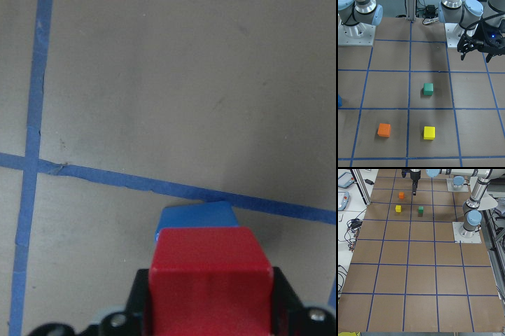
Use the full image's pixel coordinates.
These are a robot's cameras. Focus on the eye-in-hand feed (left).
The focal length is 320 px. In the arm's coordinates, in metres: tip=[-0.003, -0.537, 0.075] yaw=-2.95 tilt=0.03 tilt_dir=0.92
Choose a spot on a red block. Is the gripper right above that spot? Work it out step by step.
Red block: at (210, 281)
Where the gripper would land: (208, 287)
Error right in the picture ≈ -0.001 m
Error up in the picture ≈ 0.020 m
Picture right, in the arm's axes = (cos(yaw), sin(yaw)) = (cos(-2.95), sin(-2.95)) = (-0.982, -0.190)
Picture up, in the arm's axes = (-sin(yaw), cos(yaw)) = (0.190, -0.982)
Move = error right × picture right + error up × picture up = -0.001 × (-0.982, -0.190) + 0.020 × (0.190, -0.982) = (0.005, -0.019) m
New position = tip + move = (-0.003, -0.537) + (0.005, -0.019) = (0.002, -0.556) m
Length of the move = √(0.005² + (-0.019)²) = 0.01965 m
Lined up (within 0.02 m)? 0.01965 < 0.02, so yes
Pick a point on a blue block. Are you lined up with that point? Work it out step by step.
Blue block: at (195, 216)
Where the gripper would land: (208, 287)
Error right in the picture ≈ -0.006 m
Error up in the picture ≈ 0.023 m
Picture right, in the arm's axes = (cos(yaw), sin(yaw)) = (cos(-2.95), sin(-2.95)) = (-0.982, -0.190)
Picture up, in the arm's axes = (-sin(yaw), cos(yaw)) = (0.190, -0.982)
Move = error right × picture right + error up × picture up = -0.006 × (-0.982, -0.190) + 0.023 × (0.190, -0.982) = (0.010, -0.021) m
New position = tip + move = (-0.003, -0.537) + (0.010, -0.021) = (0.007, -0.558) m
Length of the move = √(0.010² + (-0.021)²) = 0.023 m
Lined up (within 0.02 m)? 0.023 ≥ 0.02, so no
